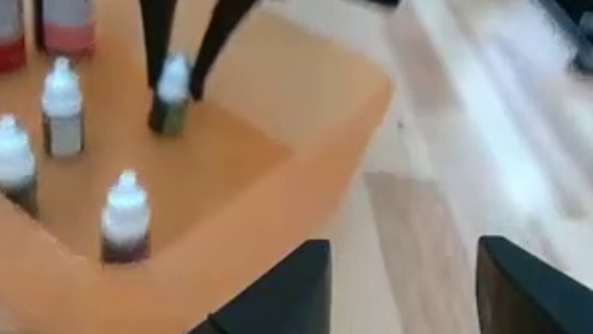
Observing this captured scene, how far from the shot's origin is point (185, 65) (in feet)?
1.126

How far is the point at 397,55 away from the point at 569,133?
0.464 ft

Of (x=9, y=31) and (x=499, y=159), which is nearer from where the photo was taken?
(x=9, y=31)

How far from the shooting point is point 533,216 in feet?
1.208

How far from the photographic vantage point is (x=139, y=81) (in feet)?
1.322

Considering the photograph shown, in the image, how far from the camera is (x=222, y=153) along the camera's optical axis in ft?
1.190

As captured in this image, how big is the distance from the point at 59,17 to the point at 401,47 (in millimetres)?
252

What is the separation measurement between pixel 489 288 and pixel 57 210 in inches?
10.02

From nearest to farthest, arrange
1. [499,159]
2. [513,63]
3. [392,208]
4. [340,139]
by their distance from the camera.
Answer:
[340,139]
[392,208]
[499,159]
[513,63]

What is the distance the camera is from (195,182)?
1.117 feet

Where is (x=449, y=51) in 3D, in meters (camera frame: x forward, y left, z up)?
(0.523, -0.125, 0.095)

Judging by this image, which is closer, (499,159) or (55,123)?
(55,123)

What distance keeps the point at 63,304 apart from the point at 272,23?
7.51 inches

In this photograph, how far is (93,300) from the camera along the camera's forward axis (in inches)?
8.39

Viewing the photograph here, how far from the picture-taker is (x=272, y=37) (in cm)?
36.0

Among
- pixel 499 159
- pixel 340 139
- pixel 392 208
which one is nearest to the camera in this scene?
pixel 340 139

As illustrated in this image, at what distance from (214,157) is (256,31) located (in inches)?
2.92

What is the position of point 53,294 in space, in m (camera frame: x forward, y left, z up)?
(0.229, 0.082, -0.043)

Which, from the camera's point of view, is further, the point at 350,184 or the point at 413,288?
the point at 350,184

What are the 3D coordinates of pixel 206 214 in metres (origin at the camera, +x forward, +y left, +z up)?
(0.323, 0.043, -0.023)

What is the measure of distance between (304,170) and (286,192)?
0.043 feet

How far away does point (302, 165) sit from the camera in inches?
10.65

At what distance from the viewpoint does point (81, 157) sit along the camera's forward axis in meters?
0.339
